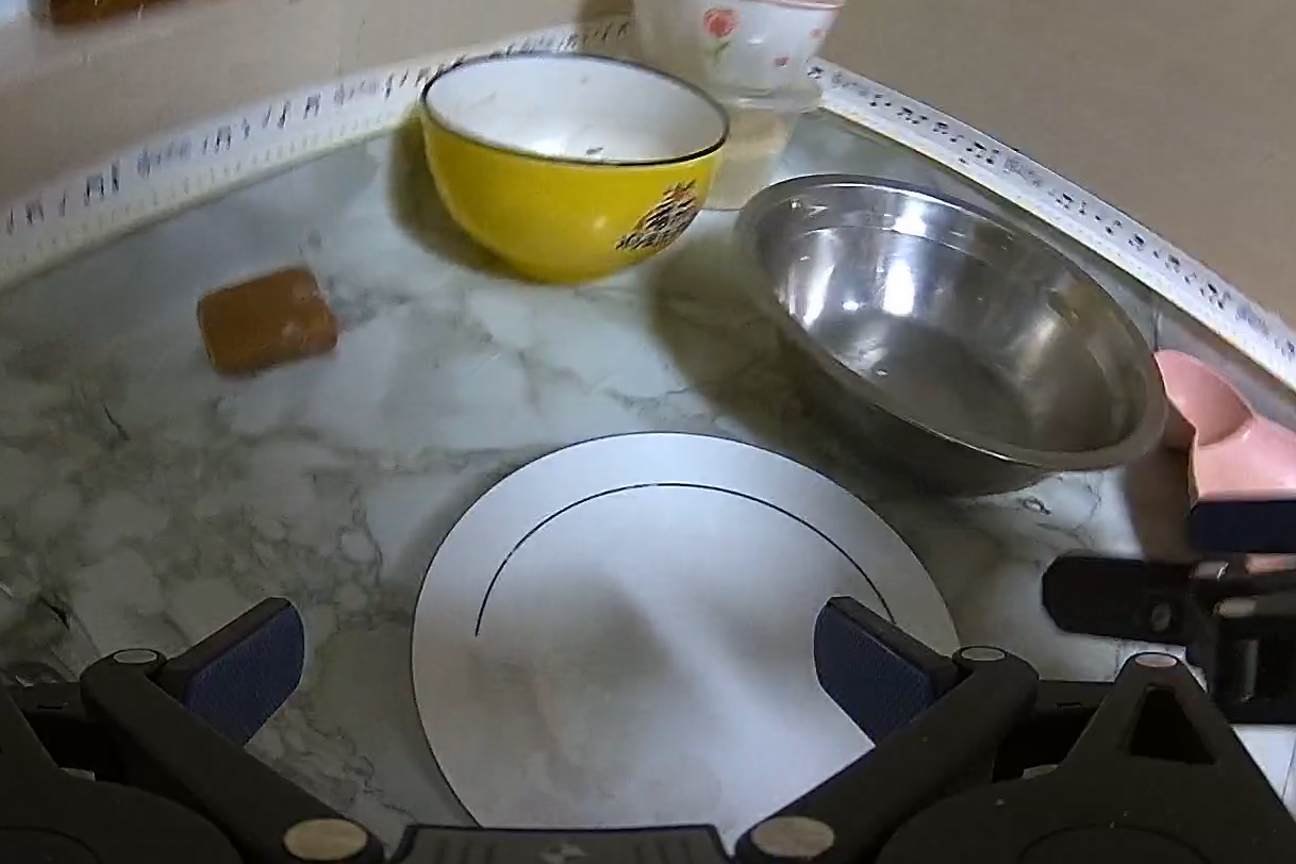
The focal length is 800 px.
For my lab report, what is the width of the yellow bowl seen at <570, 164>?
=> Looks like 114 mm.
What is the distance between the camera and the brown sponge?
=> It's roughly 290 mm from the lens.
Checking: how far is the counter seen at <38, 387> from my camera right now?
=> Estimated at 264 mm.
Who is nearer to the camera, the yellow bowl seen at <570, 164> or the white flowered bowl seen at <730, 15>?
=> The yellow bowl, it seems.
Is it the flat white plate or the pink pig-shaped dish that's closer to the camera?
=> The flat white plate is the nearer one.
